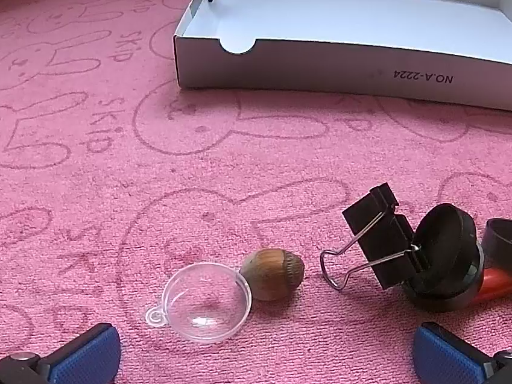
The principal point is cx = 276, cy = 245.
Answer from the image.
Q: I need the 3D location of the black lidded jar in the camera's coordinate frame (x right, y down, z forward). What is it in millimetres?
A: (59, 13, 142)
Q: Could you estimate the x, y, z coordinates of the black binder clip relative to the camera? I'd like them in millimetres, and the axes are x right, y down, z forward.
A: (38, 6, 154)
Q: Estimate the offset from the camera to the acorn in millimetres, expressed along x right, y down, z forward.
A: (1, 19, 158)
